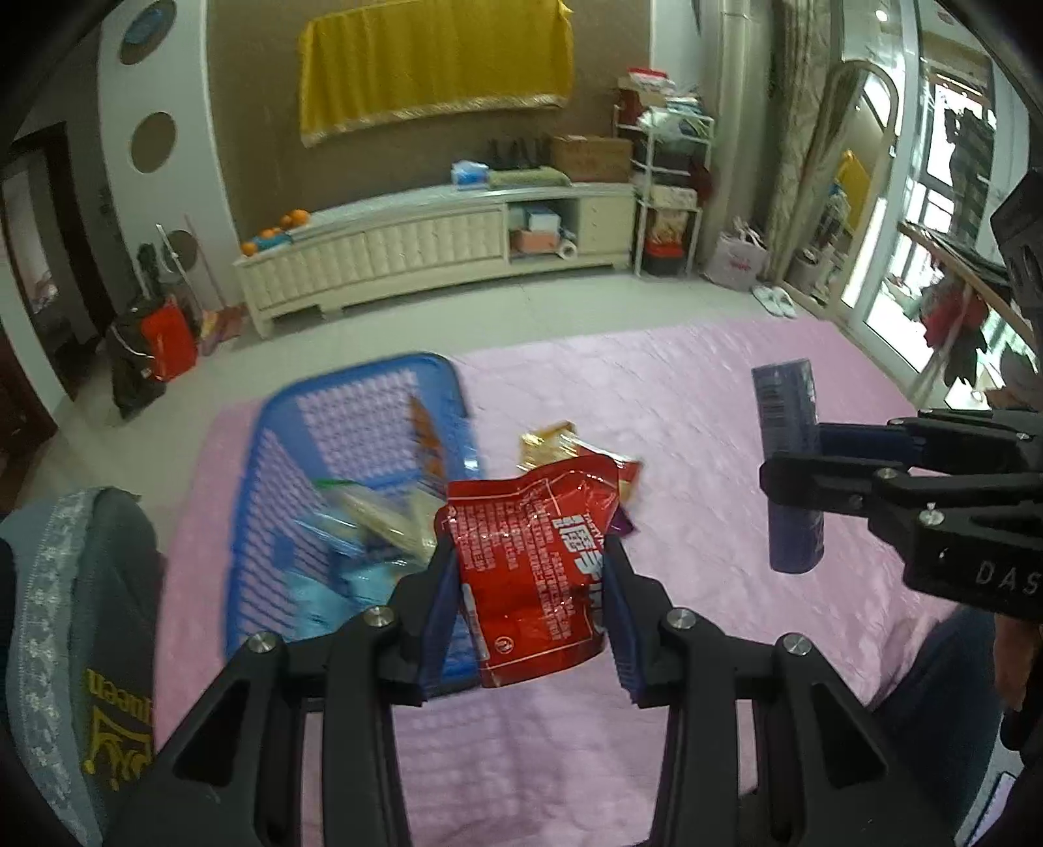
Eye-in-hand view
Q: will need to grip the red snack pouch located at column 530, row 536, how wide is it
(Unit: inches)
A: Approximately 1.5 in
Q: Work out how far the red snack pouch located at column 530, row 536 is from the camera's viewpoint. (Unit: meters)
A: Approximately 0.106 m
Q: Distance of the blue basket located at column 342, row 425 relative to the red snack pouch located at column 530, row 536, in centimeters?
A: Approximately 27.3 cm
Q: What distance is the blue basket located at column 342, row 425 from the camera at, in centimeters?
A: Approximately 32.4 cm
